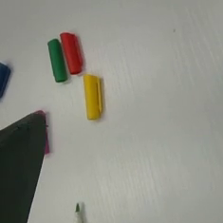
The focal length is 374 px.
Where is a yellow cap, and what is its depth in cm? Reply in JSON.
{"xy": [93, 97], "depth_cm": 33.6}
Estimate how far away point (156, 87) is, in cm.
32.0
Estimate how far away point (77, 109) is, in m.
0.35
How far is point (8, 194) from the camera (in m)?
0.11
